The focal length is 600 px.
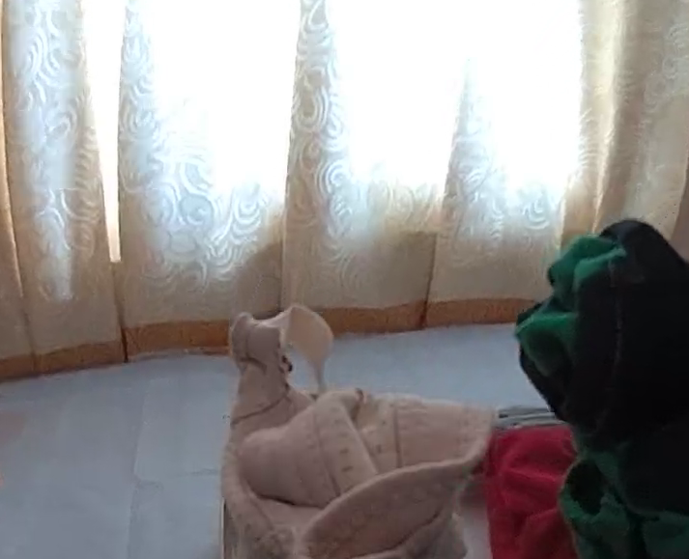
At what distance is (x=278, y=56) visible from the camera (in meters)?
0.536

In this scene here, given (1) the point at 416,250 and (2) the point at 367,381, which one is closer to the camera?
(2) the point at 367,381

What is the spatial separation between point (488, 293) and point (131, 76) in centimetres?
41.7

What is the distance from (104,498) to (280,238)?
12.65 inches

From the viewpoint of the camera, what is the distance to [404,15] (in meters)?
0.537

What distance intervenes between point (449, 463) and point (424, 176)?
0.487m

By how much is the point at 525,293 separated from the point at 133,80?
45.2cm

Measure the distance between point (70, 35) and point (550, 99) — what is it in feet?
1.523

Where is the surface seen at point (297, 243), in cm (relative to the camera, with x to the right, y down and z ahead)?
(-4.5, -3.5, 57.2)

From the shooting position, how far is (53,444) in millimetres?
392

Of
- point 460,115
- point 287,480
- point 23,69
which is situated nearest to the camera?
point 287,480

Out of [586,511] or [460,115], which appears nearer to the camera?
[586,511]

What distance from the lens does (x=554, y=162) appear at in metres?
0.602

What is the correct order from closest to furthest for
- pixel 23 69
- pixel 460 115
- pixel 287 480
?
pixel 287 480 < pixel 23 69 < pixel 460 115

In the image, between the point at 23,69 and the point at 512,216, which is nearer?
the point at 23,69

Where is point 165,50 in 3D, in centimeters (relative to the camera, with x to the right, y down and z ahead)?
(-16.0, -22.0, 50.6)

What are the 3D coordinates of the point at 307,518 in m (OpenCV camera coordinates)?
(-0.008, 0.051, 0.120)

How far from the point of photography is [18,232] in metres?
0.480

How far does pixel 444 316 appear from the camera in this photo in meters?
0.621

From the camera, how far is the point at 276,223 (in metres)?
0.579

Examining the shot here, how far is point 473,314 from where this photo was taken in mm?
628

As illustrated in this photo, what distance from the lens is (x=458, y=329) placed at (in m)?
0.615

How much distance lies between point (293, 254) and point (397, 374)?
158 millimetres
